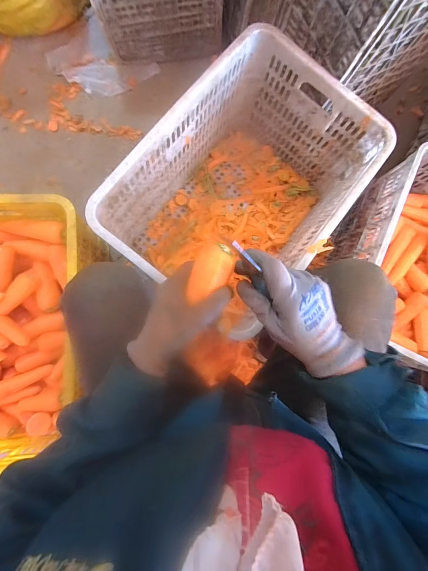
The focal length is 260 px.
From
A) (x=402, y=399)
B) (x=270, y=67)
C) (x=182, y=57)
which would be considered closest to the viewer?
(x=402, y=399)

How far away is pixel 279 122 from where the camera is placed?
81.8 centimetres

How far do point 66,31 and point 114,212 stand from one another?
84.8 centimetres

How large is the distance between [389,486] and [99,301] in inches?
15.17

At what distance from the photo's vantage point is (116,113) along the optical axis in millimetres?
927

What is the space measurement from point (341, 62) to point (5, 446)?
1.156m

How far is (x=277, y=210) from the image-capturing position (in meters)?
0.874

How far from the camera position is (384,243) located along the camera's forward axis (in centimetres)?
62.8

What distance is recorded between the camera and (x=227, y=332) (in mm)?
512

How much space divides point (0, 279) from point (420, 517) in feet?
2.566

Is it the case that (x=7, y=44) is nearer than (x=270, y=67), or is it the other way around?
(x=270, y=67)

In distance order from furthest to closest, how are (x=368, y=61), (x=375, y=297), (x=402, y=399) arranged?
(x=368, y=61), (x=375, y=297), (x=402, y=399)

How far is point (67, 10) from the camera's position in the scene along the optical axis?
879 mm

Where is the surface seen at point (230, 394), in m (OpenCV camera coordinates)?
(0.026, 0.169, 0.410)

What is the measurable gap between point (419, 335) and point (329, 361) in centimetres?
63.4

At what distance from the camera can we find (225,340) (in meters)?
0.707

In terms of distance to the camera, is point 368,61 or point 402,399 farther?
point 368,61

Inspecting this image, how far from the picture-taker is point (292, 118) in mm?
773

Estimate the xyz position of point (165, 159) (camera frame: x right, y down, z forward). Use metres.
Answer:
(-0.121, -0.315, 0.657)

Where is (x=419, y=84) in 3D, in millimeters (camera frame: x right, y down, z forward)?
(906, -887, 1161)

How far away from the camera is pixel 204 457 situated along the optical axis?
9.32 inches

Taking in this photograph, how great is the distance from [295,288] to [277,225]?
648 mm

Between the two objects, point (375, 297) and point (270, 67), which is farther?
point (270, 67)
